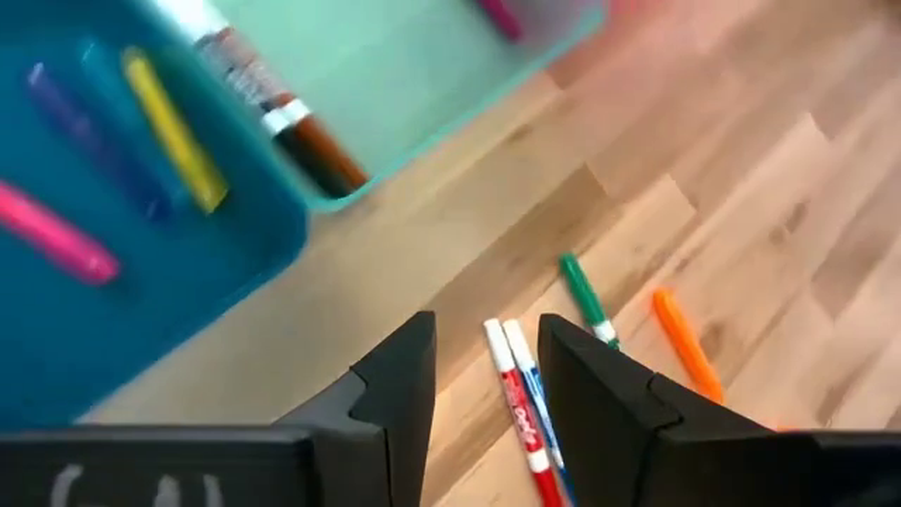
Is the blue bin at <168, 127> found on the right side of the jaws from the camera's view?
no
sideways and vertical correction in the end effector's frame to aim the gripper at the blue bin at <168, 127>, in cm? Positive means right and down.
(-14.6, -4.0)
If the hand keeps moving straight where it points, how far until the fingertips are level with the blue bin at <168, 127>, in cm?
12.5
